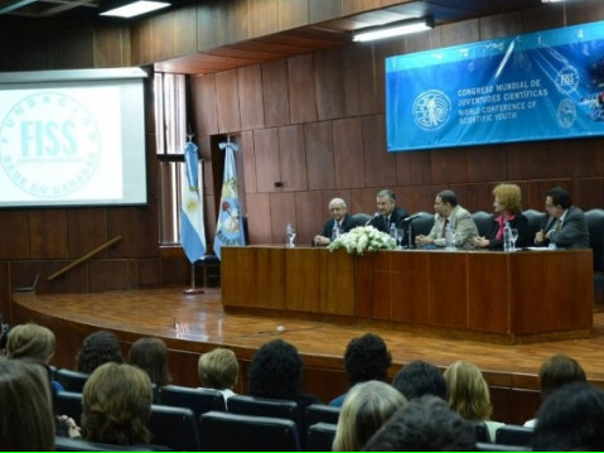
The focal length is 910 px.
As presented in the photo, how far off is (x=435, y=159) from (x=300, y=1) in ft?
6.78

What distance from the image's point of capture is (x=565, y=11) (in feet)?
25.9

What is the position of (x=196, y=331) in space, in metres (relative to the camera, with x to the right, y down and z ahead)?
(-0.82, 0.81, 7.09)

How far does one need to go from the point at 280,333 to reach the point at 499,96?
3.20 meters

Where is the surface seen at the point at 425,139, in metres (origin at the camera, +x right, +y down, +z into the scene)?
(1.25, -0.88, 9.14)

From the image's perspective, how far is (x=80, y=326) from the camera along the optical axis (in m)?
8.08

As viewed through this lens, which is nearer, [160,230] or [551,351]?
[551,351]

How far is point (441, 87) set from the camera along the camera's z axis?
890 cm

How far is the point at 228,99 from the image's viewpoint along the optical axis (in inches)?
455

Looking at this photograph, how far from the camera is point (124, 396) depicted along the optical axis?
2655 mm

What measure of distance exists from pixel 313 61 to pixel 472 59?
2.38 metres

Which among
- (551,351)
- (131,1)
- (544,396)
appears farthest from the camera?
(131,1)

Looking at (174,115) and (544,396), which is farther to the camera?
(174,115)

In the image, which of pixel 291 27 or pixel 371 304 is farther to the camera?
pixel 291 27

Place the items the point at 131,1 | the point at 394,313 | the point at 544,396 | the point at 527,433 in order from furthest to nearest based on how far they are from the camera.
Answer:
the point at 131,1, the point at 394,313, the point at 544,396, the point at 527,433

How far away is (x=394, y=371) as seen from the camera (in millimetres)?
5252

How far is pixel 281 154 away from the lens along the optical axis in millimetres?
10918

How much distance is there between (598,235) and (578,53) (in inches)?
78.1

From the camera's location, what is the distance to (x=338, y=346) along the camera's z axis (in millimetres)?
6003

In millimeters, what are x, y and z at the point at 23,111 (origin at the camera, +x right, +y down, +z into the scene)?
(-3425, -1412, 11319)

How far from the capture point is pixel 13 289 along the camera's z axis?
11.5 m

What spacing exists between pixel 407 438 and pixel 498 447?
99 cm

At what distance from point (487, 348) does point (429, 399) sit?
4.29 meters
